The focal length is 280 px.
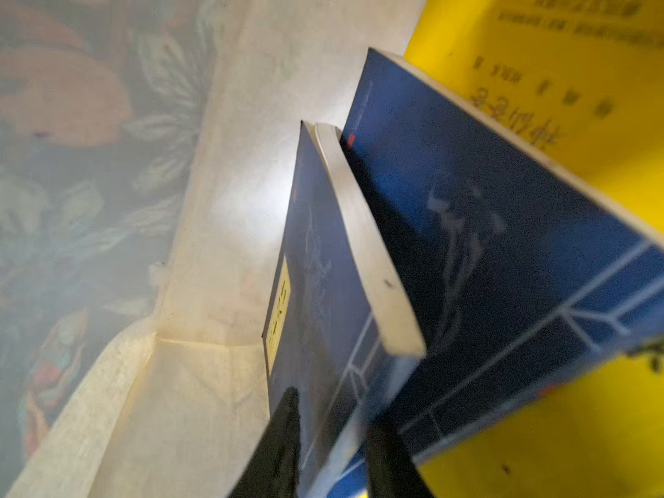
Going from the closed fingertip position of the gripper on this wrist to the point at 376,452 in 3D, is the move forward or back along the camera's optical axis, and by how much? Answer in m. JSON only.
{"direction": "back", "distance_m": 0.026}

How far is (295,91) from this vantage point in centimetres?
14.2

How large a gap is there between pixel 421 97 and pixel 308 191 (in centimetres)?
5.7

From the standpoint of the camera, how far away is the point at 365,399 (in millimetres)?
66

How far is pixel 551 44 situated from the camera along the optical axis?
0.074m

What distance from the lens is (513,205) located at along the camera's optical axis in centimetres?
6.6

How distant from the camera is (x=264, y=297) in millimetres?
211

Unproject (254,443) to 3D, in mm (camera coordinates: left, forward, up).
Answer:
(50, 180, -117)

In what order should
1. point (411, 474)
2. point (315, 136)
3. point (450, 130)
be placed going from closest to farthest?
point (411, 474)
point (450, 130)
point (315, 136)

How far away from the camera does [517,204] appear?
65mm

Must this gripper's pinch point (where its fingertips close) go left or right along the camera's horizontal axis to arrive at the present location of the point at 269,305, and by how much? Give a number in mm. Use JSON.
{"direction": "left", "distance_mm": 44}

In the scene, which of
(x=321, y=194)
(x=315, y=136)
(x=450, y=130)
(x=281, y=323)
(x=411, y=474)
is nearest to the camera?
(x=411, y=474)

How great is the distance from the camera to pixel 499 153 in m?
0.070

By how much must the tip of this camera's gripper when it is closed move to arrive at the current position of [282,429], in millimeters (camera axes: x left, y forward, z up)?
(9, -22, 4)

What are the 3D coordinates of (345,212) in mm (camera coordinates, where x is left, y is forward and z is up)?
(-4, 87, 11)

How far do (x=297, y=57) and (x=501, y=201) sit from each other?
117 millimetres

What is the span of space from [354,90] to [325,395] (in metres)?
0.133

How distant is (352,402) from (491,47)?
4.24 inches

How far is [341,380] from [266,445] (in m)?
0.023

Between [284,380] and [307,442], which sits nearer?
[307,442]

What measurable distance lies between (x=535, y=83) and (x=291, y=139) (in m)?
0.111

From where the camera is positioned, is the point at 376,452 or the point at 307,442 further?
the point at 307,442

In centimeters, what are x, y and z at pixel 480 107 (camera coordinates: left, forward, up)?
(-4.8, 9.2, 4.3)

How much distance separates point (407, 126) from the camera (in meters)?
0.102

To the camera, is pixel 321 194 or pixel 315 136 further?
pixel 315 136

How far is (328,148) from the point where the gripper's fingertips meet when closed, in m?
0.094

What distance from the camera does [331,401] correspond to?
0.269 feet
